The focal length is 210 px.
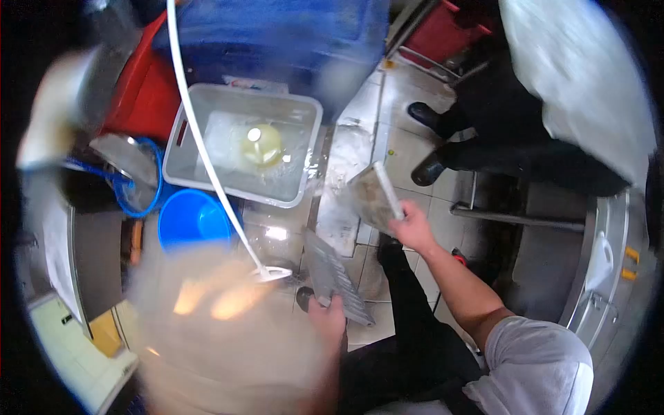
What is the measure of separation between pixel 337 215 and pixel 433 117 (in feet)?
2.342

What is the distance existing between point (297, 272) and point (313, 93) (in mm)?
710

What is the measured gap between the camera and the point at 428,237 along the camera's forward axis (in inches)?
16.34

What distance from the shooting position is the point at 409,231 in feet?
1.392

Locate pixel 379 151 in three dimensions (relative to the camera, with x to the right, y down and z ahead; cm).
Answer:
(21.0, -25.0, 101.1)

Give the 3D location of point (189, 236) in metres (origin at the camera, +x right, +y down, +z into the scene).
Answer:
(-0.685, 0.160, 0.809)

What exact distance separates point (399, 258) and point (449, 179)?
0.626 m

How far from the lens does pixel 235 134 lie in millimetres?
809

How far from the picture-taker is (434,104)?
990mm

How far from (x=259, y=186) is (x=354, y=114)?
577mm

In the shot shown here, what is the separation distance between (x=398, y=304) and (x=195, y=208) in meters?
0.872

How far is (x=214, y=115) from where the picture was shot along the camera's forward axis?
0.784m

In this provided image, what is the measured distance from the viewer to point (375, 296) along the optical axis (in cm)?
104.6

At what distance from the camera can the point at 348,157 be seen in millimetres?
1005

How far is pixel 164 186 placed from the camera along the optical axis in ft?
1.876

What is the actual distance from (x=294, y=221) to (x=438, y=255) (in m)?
0.689

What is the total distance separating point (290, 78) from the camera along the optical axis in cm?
52.4

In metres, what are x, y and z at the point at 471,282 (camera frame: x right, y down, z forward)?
(0.271, 0.162, 0.346)
